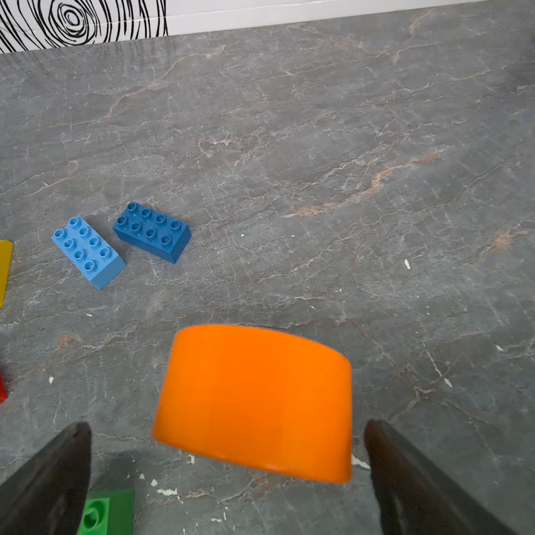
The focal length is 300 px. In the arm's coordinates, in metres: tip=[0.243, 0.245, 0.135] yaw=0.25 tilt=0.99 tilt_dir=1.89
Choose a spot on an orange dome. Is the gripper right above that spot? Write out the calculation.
Orange dome: pixel (255, 402)
Spot straight below the gripper: (231, 437)
Error right in the picture ≈ 0.009 m
Error up in the picture ≈ 0.006 m
Picture right, in the arm's axes = (cos(yaw), sin(yaw)) = (cos(0.25), sin(0.25)) = (0.969, 0.247)
Picture up, in the arm's axes = (-sin(yaw), cos(yaw)) = (-0.247, 0.969)
Move = error right · picture right + error up · picture up = 0.009 · (0.969, 0.247) + 0.006 · (-0.247, 0.969) = (0.007, 0.008) m
Goal = tip + move = (0.243, 0.245) + (0.007, 0.008) = (0.250, 0.253) m
Length of the move = √(0.007² + 0.008²) = 0.011 m
Lined up (within 0.02 m)? 0.011 < 0.02, so yes
